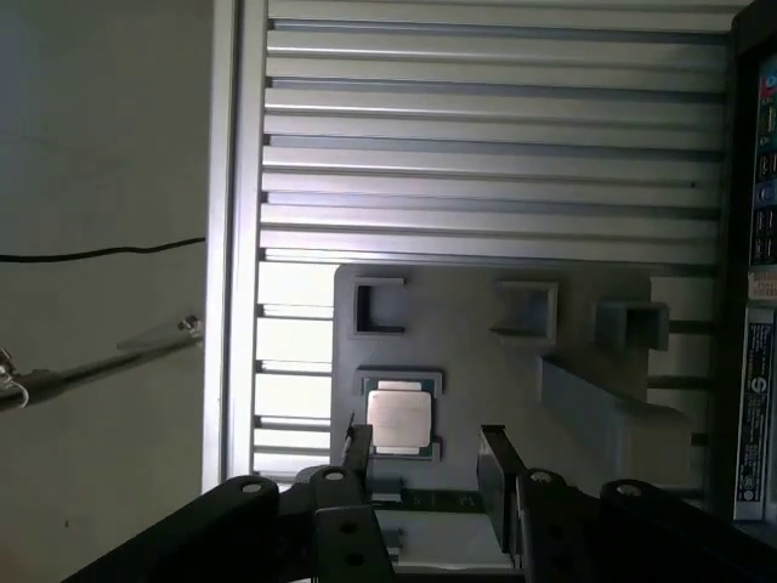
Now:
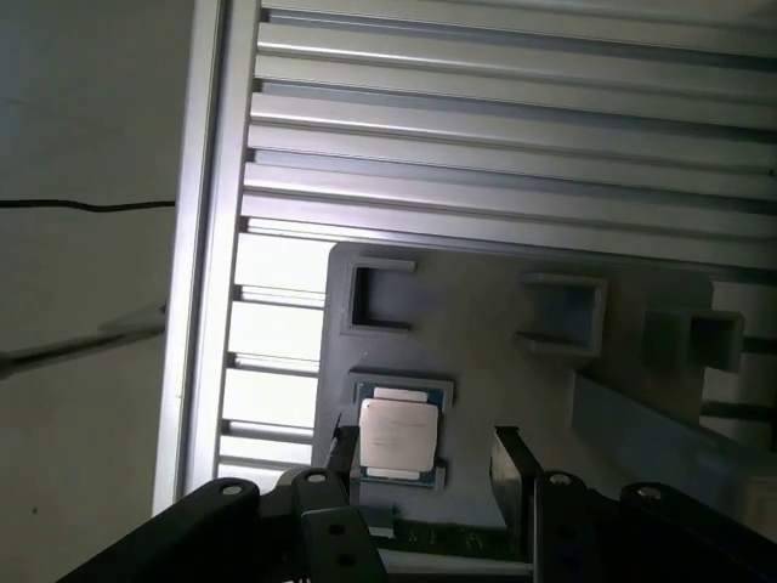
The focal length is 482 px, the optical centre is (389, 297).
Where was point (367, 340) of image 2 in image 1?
[370, 343]
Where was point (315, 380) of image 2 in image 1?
[329, 379]
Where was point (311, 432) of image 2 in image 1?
[328, 422]
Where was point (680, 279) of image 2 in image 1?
[623, 277]
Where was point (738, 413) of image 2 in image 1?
[681, 384]
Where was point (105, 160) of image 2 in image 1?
[113, 188]
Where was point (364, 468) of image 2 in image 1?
[374, 447]
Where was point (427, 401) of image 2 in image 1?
[422, 389]
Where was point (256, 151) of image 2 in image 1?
[269, 193]
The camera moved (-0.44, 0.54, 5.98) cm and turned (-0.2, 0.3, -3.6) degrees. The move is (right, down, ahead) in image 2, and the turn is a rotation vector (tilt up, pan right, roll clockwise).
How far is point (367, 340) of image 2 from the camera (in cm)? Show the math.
Match in image 1: (370, 343)
Lens distortion: small
Corrected for the turn = (370, 343) rotated by (0.2, -0.3, 3.6) degrees = (365, 340)
Shift in x = 365 - 367 = -2 px, too small to triangulate
Depth by eye ≈ 27.0 cm
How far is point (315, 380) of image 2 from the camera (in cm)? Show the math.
Match in image 1: (329, 379)
Lens distortion: small
Corrected for the turn = (329, 379) rotated by (0.2, -0.3, 3.6) degrees = (321, 373)
Shift in y = 373 - 380 = -7 px, too small to triangulate
Depth by eye ≈ 27.8 cm
